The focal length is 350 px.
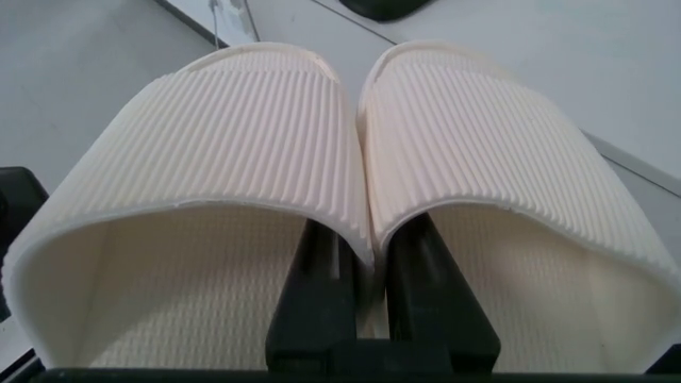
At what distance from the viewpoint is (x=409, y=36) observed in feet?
1.012

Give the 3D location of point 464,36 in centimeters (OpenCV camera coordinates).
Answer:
(11.0, -13.3, 29.7)

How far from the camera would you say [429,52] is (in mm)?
165

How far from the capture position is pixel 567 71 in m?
0.276

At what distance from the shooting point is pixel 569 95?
0.268 metres

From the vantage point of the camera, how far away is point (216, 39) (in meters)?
1.464

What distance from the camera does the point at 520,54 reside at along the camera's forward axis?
0.937 feet

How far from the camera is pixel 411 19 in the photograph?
1.022 ft

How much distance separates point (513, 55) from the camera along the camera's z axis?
0.286 metres

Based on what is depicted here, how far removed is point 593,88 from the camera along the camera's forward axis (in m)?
0.268
